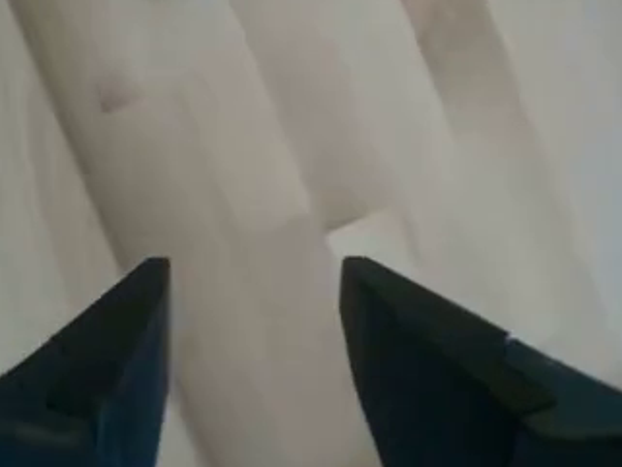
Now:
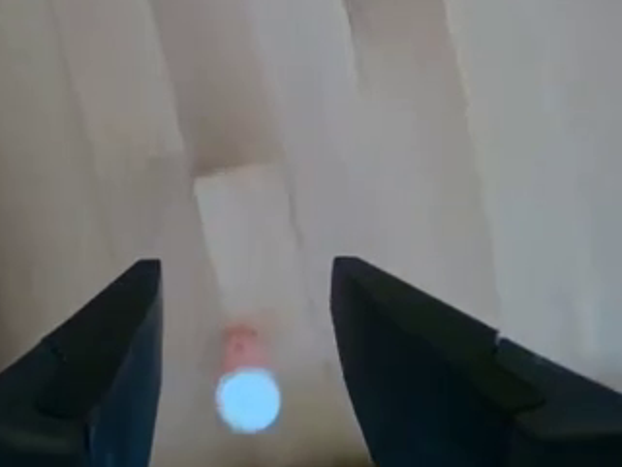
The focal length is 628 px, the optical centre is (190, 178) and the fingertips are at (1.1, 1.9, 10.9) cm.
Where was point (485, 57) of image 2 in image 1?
[549, 98]
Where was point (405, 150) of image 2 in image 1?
[498, 185]
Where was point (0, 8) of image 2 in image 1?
[142, 114]
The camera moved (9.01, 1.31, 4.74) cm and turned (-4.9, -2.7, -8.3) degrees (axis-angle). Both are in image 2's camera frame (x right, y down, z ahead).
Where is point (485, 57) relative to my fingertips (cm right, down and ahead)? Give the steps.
Same point in image 1: (549, 98)
Lens distortion: small
Corrected for the turn = (549, 98) rotated by (4.9, 2.7, 8.3) degrees = (606, 97)
Shift in x = 606 − 485 = 121 px
Pixels from centre = 606 − 190 = 416 px
Depth = (focal length × move right − pixels from centre × move ahead) / shift = (628 × 9.01 − 416 × 4.74) / 121 = (5658.28 − 1971.84) / 121 = 3686.44 / 121 = 30.5 cm
Right of the camera = (x − centre x) × depth / focal length = (485 − 190) × 30.5 / 628 = 14.3 cm
Down from the camera = (y − centre y) × depth / focal length = (57 − 178) × 30.5 / 628 = -5.9 cm
From the fingertips = (right, down, depth) − fingertips = (14.3, -5.9, 30.5) − (1.1, 1.9, 10.9) = (13.2, -7.8, 19.6) cm
Between the fingers? no
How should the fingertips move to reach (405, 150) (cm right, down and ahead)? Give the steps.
Same point in image 1: (498, 185)
Lens distortion: small
Corrected for the turn = (498, 185) rotated by (4.9, 2.7, 8.3) degrees = (535, 179)
Shift in x = 535 − 405 = 130 px
Pixels from centre = 535 − 190 = 345 px
Depth = (focal length × move right − pixels from centre × move ahead) / shift = (628 × 9.01 − 345 × 4.74) / 130 = (5658.28 − 1635.3) / 130 = 4022.98 / 130 = 30.9 cm
Right of the camera = (x − centre x) × depth / focal length = (405 − 190) × 30.9 / 628 = 10.6 cm
Down from the camera = (y − centre y) × depth / focal length = (150 − 178) × 30.9 / 628 = -1.4 cm
From the fingertips = (right, down, depth) − fingertips = (10.6, -1.4, 30.9) − (1.1, 1.9, 10.9) = (9.5, -3.3, 20.0) cm
Between the fingers? no
